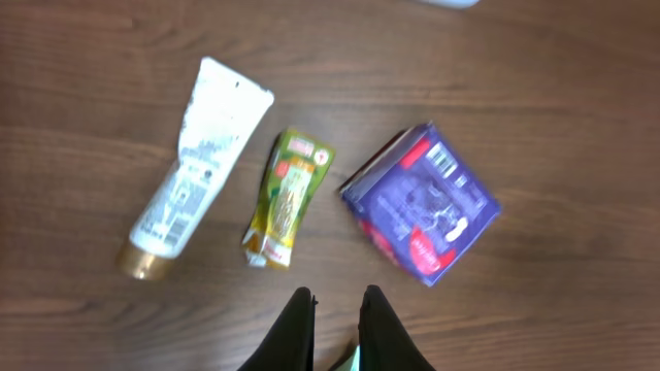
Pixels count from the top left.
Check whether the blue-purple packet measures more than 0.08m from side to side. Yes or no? Yes.
